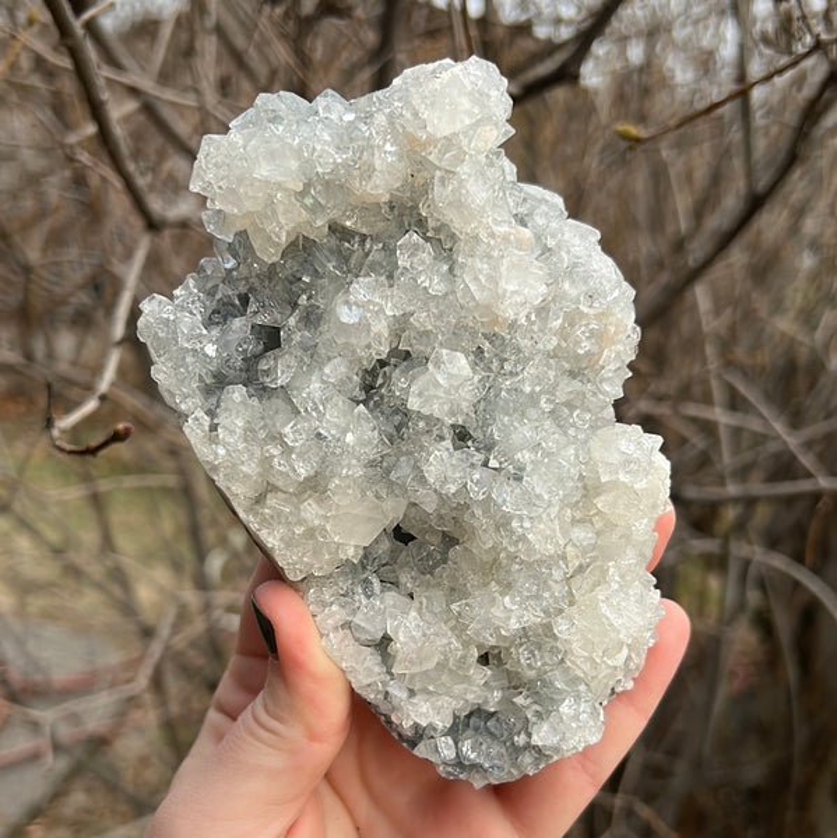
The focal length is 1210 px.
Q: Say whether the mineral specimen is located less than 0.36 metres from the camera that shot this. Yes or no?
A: Yes.
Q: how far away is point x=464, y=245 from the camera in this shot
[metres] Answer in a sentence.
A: It's about 0.250 metres away.
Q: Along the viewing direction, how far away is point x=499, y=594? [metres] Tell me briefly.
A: Close to 0.257 metres.
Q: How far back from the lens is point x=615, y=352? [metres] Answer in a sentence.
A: It's about 0.265 metres away.
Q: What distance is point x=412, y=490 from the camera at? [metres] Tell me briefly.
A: Depth: 0.252 metres.
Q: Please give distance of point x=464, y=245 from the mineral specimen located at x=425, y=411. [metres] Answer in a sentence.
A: The distance is about 0.035 metres.
